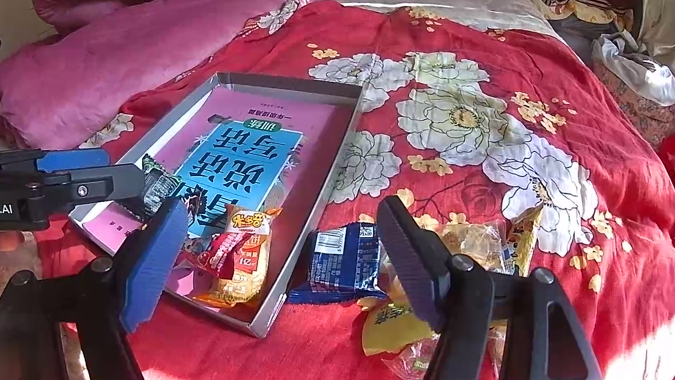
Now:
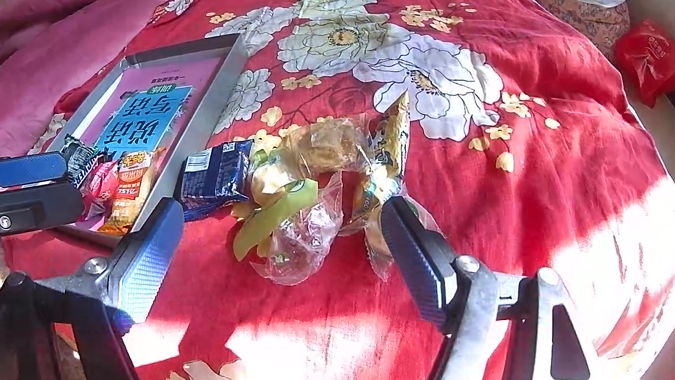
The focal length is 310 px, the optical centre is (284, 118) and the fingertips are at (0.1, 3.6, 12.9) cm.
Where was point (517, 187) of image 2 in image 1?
[597, 306]
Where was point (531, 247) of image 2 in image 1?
[597, 358]
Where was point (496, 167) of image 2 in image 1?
[588, 287]
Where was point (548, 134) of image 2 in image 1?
[624, 257]
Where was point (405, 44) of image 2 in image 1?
[528, 145]
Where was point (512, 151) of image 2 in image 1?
[601, 273]
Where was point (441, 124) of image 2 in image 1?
[553, 239]
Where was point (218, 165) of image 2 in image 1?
[355, 251]
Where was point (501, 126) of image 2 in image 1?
[594, 247]
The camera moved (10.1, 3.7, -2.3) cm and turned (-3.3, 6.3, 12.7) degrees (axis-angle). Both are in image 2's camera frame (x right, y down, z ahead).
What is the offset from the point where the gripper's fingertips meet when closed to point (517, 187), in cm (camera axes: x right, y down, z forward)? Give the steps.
In image 1: (597, 306)
Lens distortion: too large to triangulate
Depth by eye ≈ 16.3 cm
Right of the camera ≈ 15.9 cm
Down from the camera ≈ 4.8 cm
Offset = (right, down, depth) - fingertips = (15.9, 4.8, 16.3) - (0.1, 3.6, 12.9) = (15.8, 1.2, 3.4) cm
Would the fingertips close on that exact spot? no
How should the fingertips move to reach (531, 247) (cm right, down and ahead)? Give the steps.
In image 1: (597, 358)
Lens distortion: too large to triangulate
Depth by eye ≈ 13.5 cm
Right of the camera ≈ 15.5 cm
Down from the camera ≈ 8.1 cm
Offset = (right, down, depth) - fingertips = (15.5, 8.1, 13.5) - (0.1, 3.6, 12.9) = (15.4, 4.5, 0.6) cm
Would the fingertips close on that exact spot? no
